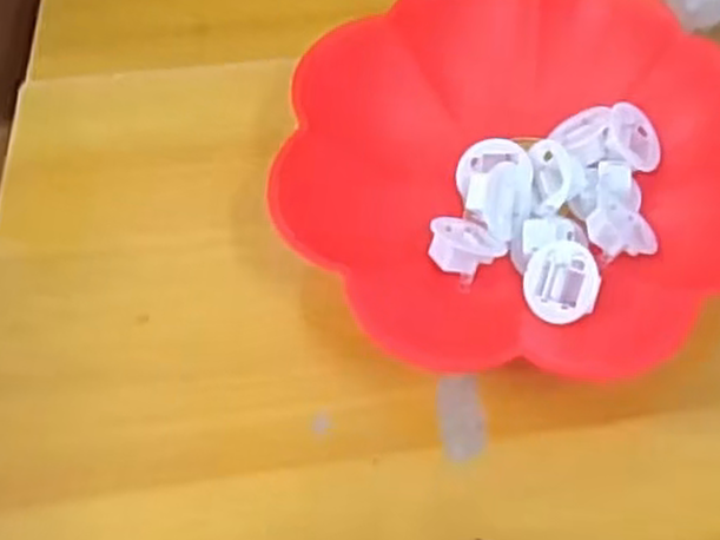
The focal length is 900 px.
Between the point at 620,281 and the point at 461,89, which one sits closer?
the point at 620,281

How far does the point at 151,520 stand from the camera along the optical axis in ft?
1.12

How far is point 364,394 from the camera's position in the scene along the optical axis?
36.2 cm

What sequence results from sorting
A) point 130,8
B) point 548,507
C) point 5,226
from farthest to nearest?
1. point 130,8
2. point 5,226
3. point 548,507

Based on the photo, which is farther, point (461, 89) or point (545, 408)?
point (461, 89)

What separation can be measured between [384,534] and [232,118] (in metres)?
0.20

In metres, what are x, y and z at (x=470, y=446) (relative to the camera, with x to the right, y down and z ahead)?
(0.043, 0.066, 0.349)

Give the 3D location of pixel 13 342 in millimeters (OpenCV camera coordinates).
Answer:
(-131, 26, 387)

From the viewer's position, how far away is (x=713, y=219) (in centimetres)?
35.5

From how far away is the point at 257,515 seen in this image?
0.34 m

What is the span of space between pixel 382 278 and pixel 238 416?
74 mm

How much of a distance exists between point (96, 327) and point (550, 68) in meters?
0.22

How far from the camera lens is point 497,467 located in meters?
0.35

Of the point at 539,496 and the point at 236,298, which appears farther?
the point at 236,298

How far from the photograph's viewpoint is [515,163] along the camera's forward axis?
38.4 centimetres

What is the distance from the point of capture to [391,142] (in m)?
0.39

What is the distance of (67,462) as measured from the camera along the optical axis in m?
0.35

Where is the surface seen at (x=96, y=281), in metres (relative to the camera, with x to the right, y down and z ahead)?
(-0.104, 0.003, 0.397)

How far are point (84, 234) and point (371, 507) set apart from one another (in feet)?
0.56

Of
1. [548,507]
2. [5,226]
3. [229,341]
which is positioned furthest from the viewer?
[5,226]

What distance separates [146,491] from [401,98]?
0.607 feet

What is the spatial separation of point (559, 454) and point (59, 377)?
19.1 centimetres

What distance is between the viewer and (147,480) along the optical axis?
350mm
